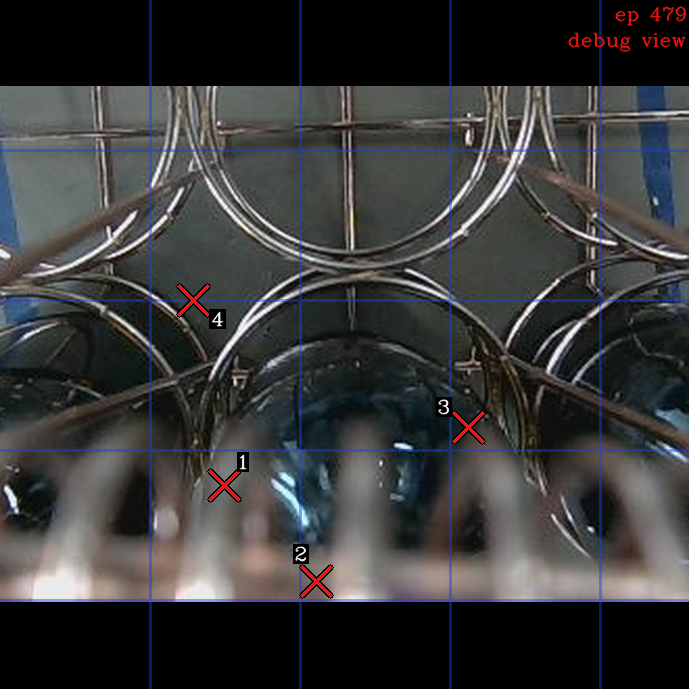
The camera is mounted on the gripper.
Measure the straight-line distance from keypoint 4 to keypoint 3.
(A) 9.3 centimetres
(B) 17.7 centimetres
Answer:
(B)
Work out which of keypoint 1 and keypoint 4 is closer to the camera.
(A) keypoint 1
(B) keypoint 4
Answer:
(A)
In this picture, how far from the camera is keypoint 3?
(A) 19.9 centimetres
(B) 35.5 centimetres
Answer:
(A)
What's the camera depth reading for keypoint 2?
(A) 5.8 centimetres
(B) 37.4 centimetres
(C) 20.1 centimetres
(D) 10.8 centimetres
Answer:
(D)
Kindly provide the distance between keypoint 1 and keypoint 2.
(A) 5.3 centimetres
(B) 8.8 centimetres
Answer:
(B)
